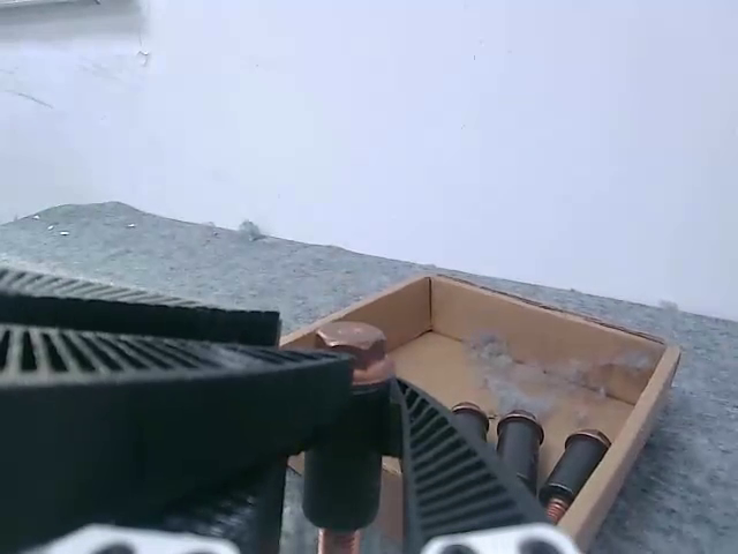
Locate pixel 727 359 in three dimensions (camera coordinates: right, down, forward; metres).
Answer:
(0.225, 0.054, 0.323)

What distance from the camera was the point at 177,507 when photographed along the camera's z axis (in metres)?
0.082

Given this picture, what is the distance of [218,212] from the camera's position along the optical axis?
585 millimetres

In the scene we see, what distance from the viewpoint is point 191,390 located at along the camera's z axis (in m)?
0.078

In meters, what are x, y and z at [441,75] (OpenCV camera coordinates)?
(0.063, -0.159, 0.422)

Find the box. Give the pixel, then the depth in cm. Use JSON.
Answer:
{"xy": [554, 330], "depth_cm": 30.1}

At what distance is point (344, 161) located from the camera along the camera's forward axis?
0.491 meters

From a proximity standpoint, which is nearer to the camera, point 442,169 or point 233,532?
point 233,532

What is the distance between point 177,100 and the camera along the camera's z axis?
1.817ft

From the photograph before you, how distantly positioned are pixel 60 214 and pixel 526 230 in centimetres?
56.2

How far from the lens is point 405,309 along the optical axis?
331 millimetres

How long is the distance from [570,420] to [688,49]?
260mm

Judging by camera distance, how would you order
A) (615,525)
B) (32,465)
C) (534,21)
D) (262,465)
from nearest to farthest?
(32,465)
(262,465)
(615,525)
(534,21)

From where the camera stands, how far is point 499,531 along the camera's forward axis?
7.4 cm

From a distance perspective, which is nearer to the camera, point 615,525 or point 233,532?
point 233,532

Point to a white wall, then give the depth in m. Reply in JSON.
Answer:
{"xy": [461, 115], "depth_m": 0.427}

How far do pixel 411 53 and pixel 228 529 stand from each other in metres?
0.416

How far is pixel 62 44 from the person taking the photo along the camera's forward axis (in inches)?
23.53

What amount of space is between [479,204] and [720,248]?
7.00 inches
